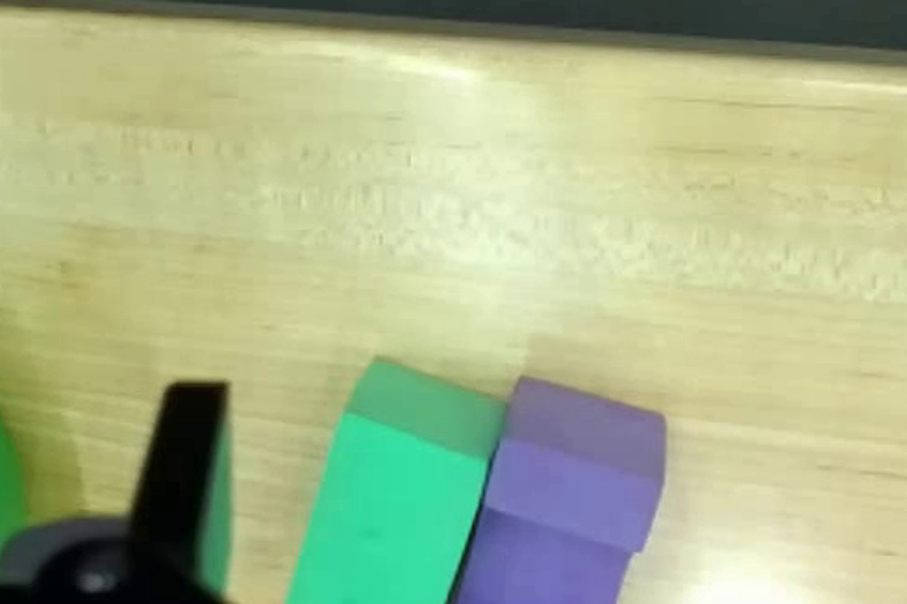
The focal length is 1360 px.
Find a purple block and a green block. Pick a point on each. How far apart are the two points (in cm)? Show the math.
Purple block: at (554, 510), depth ≈ 30.6 cm
Green block: at (384, 530), depth ≈ 31.3 cm
Offset in the image plane ≈ 3.9 cm
Depth offset = 31.3 - 30.6 = 0.7 cm
Total distance = √(offset in the image plane² + depth offset²) = √(3.9² + 0.7²) = 4.0 cm
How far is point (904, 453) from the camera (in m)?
0.320
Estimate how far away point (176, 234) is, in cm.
35.1
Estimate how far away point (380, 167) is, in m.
0.332
